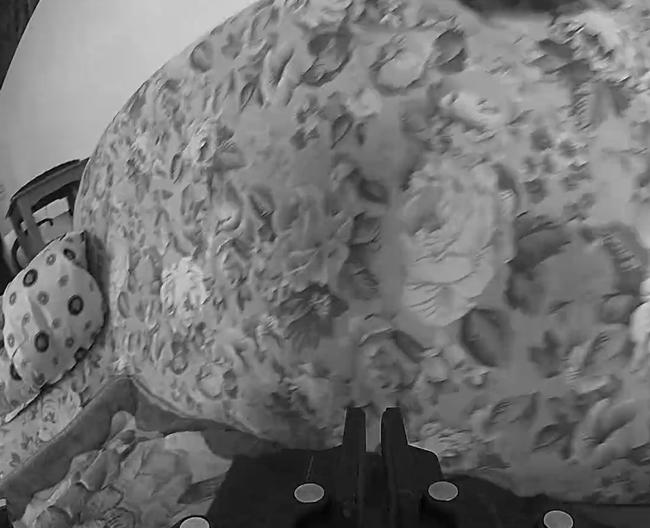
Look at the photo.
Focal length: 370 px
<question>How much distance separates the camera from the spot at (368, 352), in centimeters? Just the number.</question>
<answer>36.7</answer>
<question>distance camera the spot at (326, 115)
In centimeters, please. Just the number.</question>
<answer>37.4</answer>
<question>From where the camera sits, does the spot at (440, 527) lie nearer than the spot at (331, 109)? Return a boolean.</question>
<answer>true</answer>
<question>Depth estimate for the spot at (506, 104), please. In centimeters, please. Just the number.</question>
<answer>28.1</answer>
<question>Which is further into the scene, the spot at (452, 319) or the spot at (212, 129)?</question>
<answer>spot at (212, 129)</answer>
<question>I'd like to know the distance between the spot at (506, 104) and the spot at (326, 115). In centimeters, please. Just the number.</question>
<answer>18.1</answer>
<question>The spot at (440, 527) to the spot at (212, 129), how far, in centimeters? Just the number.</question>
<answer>50.4</answer>
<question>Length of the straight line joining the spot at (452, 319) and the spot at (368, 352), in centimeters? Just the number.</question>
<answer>9.5</answer>
